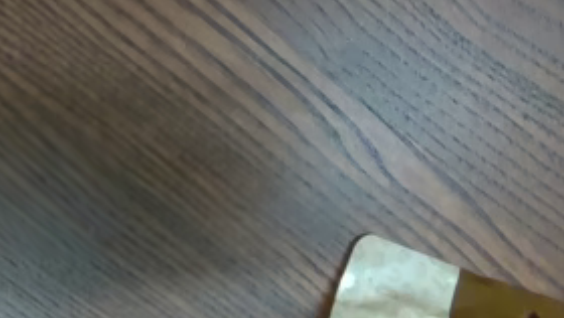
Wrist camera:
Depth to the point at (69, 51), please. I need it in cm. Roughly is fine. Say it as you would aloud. twenty-two centimetres
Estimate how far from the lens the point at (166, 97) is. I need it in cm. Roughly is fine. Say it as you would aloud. twenty-three centimetres
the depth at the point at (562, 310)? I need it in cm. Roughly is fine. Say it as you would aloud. twenty-six centimetres
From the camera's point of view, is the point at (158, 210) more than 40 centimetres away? no
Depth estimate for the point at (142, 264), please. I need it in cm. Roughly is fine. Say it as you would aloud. twenty-four centimetres
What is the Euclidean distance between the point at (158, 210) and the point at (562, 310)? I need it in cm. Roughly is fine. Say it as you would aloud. sixteen centimetres
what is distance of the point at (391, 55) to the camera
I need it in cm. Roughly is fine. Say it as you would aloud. twenty-four centimetres
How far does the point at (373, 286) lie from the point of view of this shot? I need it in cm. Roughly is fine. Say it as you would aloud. twenty-five centimetres
